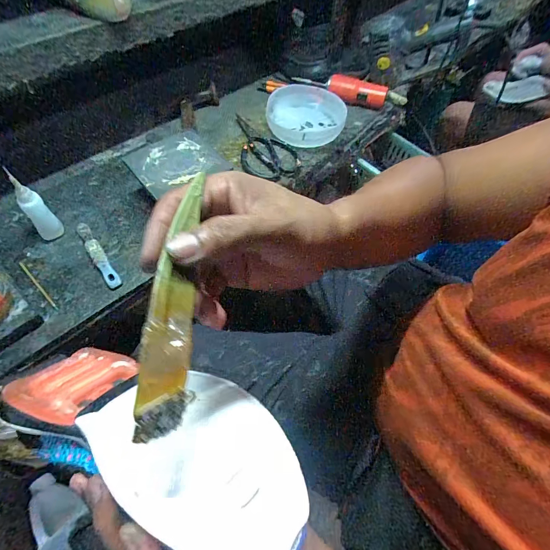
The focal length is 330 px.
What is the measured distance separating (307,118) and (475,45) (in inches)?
26.35

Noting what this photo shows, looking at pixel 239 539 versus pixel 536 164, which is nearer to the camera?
pixel 239 539

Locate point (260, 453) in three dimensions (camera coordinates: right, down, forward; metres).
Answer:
(-0.008, 0.101, 0.187)

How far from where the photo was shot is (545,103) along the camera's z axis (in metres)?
0.883

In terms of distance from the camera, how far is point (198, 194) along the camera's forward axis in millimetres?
195

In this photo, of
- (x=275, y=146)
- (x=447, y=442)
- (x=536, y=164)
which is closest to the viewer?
(x=447, y=442)

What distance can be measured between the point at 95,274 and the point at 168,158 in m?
0.191

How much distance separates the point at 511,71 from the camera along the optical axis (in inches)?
33.52

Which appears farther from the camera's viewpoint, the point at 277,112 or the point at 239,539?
the point at 277,112

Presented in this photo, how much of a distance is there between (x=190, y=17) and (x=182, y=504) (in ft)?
2.128

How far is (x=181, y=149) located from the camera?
489 mm

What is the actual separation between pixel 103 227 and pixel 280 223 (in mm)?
413

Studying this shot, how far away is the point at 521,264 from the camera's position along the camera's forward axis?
0.250 meters

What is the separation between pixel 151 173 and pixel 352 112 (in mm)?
431

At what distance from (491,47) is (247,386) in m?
1.233

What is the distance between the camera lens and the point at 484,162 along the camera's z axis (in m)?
0.318

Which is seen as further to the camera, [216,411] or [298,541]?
[216,411]

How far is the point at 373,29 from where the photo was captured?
2.230ft

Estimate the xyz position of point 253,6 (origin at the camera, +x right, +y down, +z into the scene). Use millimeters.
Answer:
(-37, -455, 563)

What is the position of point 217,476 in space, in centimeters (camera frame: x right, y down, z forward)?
(-2.9, 10.3, 17.1)

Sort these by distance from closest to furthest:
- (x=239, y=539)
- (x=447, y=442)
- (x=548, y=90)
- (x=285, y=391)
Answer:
(x=239, y=539) → (x=447, y=442) → (x=285, y=391) → (x=548, y=90)

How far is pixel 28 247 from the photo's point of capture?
476 mm

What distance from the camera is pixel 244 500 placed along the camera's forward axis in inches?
6.38
